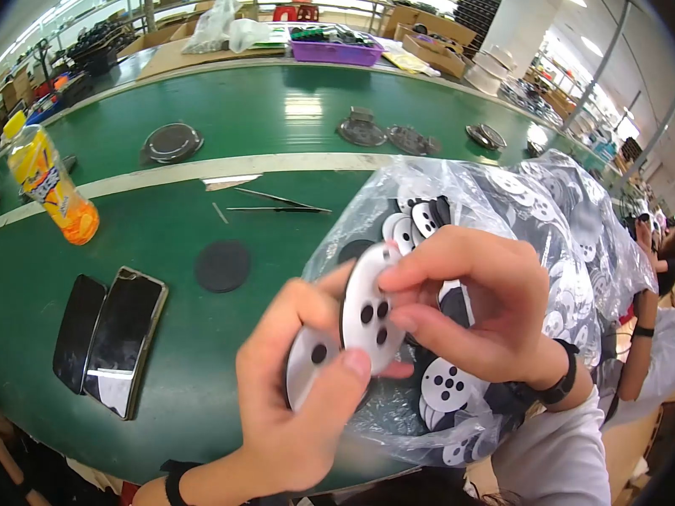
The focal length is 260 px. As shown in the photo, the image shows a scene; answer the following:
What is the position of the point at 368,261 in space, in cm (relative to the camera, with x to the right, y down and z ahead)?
(1.4, 0.4, 11.5)

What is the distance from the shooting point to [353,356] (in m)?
0.098

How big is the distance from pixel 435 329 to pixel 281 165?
1.040ft

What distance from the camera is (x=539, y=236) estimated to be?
291 millimetres

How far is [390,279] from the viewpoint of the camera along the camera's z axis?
0.357 ft

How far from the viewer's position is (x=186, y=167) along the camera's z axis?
0.323 meters

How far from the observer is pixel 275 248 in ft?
0.904

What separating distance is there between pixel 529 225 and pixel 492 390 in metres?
0.241

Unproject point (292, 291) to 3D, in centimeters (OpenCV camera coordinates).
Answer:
(-1.8, 1.5, 10.2)

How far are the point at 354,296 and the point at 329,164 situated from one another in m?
0.300

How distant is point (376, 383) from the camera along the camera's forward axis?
232mm

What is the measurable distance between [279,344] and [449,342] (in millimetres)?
73

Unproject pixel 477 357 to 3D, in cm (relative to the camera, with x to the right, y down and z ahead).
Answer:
(6.6, 4.9, 10.3)

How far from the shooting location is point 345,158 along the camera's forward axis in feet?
1.241

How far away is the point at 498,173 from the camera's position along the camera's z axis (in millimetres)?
347

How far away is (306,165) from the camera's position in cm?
35.7
